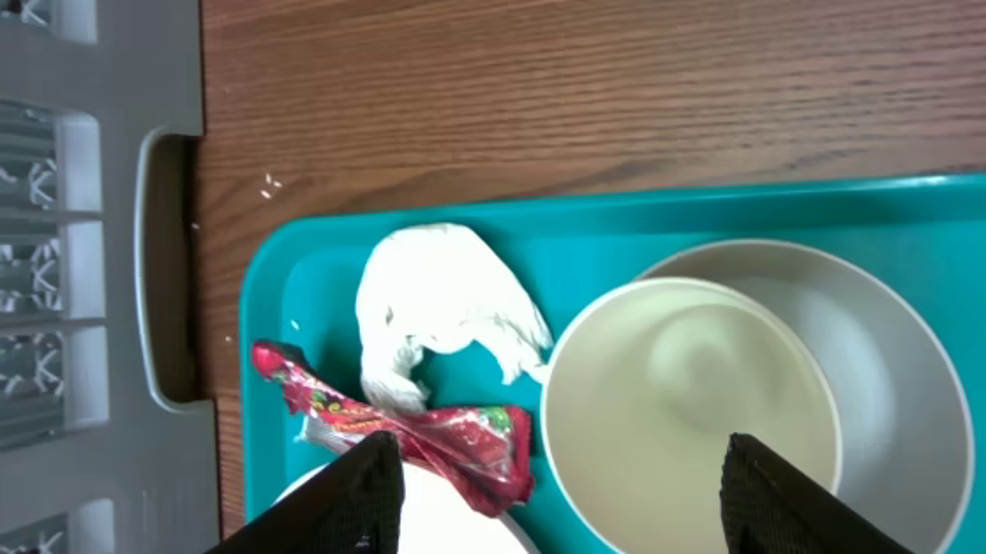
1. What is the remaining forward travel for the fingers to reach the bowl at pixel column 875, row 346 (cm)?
8.2 cm
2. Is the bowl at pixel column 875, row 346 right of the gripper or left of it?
right
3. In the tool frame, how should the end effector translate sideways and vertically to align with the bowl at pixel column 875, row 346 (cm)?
right 10.0 cm, down 3.1 cm
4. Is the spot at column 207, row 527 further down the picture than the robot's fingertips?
yes
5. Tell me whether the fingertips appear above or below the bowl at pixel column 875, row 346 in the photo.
below
